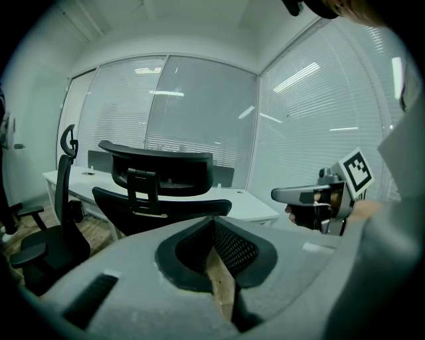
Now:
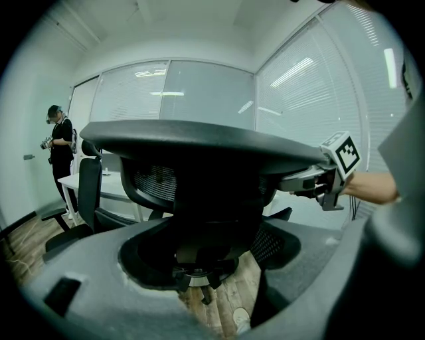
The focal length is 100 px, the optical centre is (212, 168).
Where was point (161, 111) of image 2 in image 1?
[151, 108]
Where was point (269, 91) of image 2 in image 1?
[273, 95]
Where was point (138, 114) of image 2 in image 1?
[128, 110]
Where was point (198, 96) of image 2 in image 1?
[195, 96]
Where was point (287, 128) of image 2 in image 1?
[293, 137]
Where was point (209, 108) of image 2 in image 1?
[205, 109]
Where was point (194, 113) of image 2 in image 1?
[188, 113]
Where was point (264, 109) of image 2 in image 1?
[266, 116]
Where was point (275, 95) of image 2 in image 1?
[280, 100]
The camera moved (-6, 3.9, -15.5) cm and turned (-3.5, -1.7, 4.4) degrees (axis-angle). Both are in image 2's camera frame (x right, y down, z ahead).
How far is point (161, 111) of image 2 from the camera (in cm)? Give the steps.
Match in image 1: (151, 108)
Lens distortion: too large to triangulate
Depth ≈ 106.3 cm
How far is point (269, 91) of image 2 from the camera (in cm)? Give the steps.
Match in image 1: (273, 95)
Lens distortion: too large to triangulate
Depth ≈ 94.1 cm
